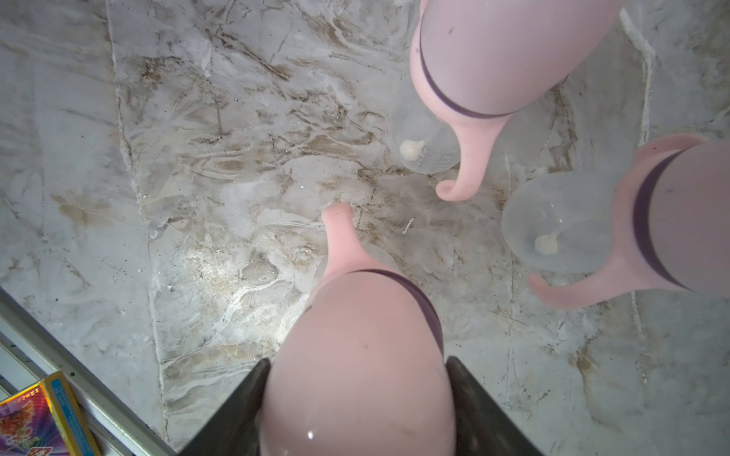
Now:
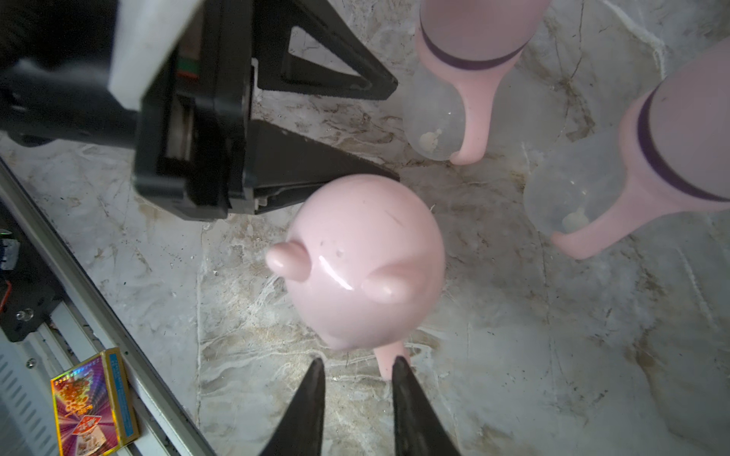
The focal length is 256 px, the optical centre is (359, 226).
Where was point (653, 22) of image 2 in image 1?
[650, 27]
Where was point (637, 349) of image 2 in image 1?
[579, 355]
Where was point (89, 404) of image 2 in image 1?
[35, 436]
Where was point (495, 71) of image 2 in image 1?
[500, 121]
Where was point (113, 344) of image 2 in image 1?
[54, 367]
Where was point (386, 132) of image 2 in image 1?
[364, 132]
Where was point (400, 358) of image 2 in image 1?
on the gripper
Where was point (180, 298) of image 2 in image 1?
[130, 316]
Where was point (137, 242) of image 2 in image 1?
[65, 251]
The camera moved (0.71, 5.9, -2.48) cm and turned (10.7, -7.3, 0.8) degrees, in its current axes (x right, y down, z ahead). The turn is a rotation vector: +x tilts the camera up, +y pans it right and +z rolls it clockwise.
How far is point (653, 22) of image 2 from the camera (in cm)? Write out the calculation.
Same point in image 1: (650, 27)
Lens distortion: small, but non-square pixels can throw off triangulation
Depth by eye ≈ 27.2 cm
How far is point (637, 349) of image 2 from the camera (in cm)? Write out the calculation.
Same point in image 1: (579, 355)
Lens distortion: small, but non-square pixels can throw off triangulation
Depth by eye ≈ 22.2 cm
